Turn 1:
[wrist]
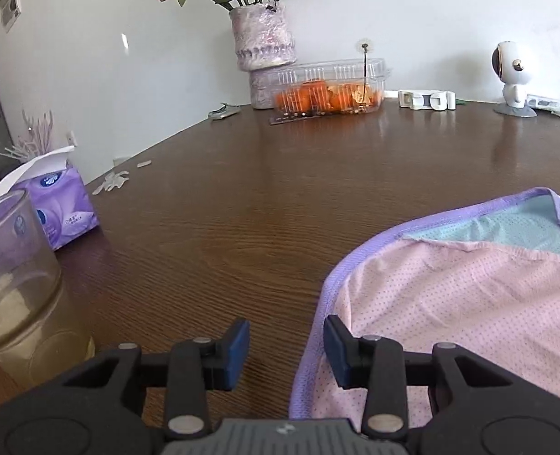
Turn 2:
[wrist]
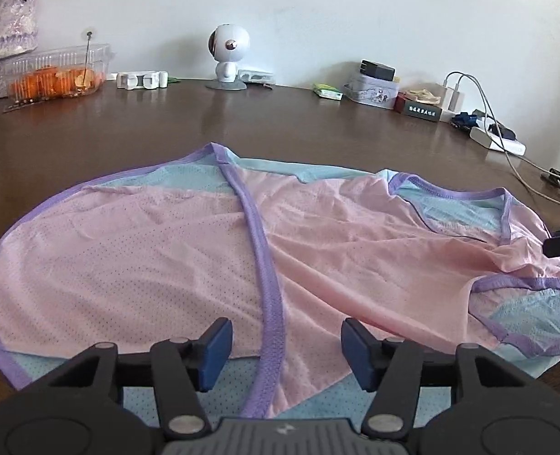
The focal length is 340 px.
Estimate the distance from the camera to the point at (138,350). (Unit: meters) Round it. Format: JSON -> {"value_m": 0.15}
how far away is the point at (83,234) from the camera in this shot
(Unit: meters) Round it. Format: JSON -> {"value_m": 0.21}
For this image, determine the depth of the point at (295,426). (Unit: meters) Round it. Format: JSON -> {"value_m": 0.06}
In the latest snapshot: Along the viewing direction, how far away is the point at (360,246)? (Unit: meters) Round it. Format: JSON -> {"value_m": 0.25}
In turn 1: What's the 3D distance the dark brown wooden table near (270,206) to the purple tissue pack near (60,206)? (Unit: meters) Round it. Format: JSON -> {"value_m": 0.23}
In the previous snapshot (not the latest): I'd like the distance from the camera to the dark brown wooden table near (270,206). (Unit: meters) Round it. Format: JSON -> {"value_m": 0.32}
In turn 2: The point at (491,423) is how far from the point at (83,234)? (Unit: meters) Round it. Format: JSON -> {"value_m": 0.25}
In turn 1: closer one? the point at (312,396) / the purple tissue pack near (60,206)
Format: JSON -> {"value": "point at (312,396)"}
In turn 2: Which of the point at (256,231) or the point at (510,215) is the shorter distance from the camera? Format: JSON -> {"value": "point at (256,231)"}
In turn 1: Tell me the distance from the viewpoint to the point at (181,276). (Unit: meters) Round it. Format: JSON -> {"value_m": 0.25}
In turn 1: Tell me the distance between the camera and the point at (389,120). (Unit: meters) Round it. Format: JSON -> {"value_m": 0.50}
